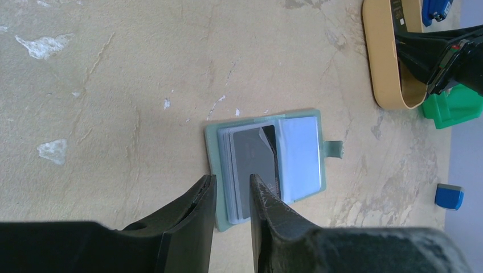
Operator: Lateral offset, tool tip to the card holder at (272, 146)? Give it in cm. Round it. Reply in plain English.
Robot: The TCP must translate sideways to align with the card holder at (272, 146), by 4 cm to the right.
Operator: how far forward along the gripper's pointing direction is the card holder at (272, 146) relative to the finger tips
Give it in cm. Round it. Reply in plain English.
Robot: Along the tool axis, the card holder at (272, 146) sits beyond the tool tip by 8 cm.
